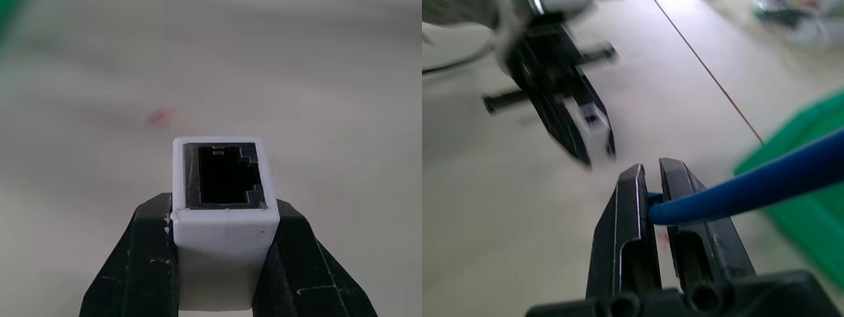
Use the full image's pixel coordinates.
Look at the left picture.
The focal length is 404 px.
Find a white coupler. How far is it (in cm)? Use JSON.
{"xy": [220, 234], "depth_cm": 7.1}
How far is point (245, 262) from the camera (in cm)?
7.5
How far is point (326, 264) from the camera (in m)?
0.07
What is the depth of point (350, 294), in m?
0.06
